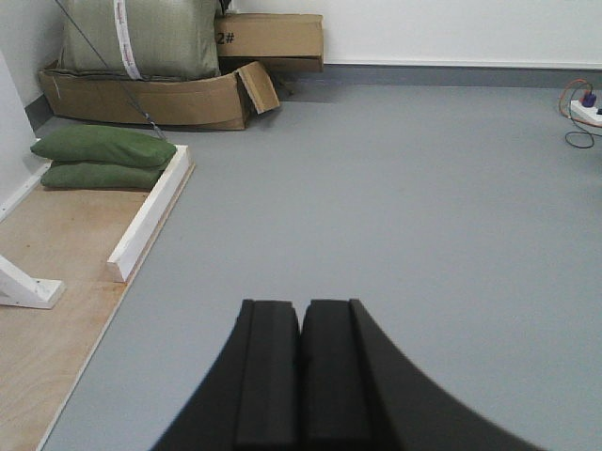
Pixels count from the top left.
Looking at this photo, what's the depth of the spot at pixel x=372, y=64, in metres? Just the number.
2.434
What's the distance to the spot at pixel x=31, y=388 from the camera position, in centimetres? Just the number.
108.9
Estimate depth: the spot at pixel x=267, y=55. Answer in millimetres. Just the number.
2130
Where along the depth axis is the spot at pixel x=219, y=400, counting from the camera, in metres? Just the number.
0.096
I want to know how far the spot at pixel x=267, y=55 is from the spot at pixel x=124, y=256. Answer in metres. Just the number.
1.201
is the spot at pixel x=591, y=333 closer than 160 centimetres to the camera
Yes.
